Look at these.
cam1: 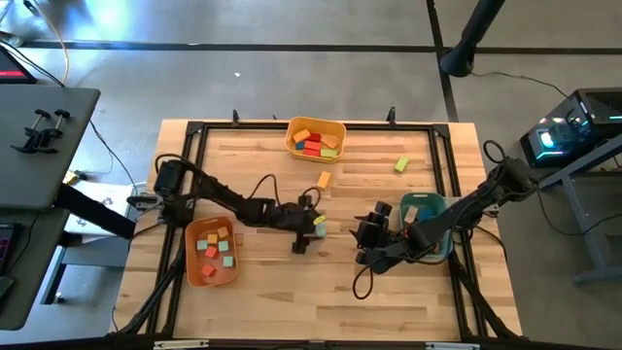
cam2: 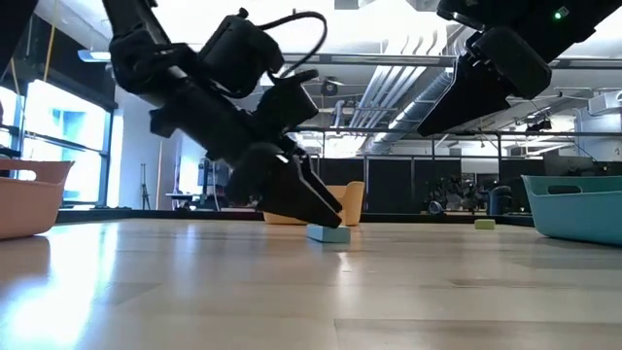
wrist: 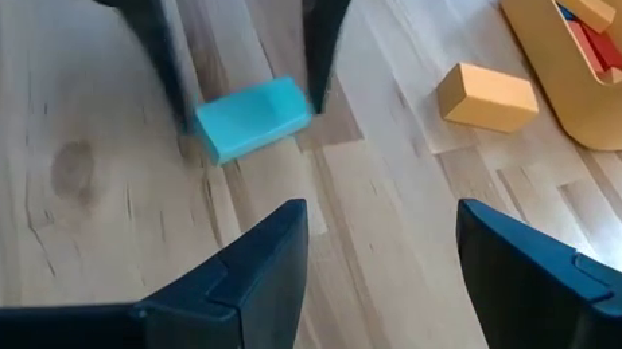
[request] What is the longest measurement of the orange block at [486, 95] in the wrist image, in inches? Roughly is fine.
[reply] 3 inches
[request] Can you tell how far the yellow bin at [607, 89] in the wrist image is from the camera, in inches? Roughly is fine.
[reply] 12 inches
